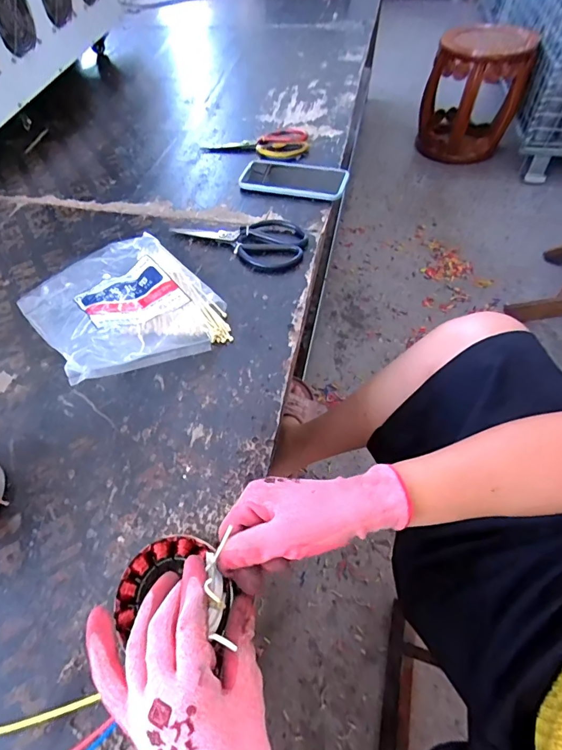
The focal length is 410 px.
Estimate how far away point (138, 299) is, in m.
0.469
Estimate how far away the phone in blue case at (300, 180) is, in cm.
67.5
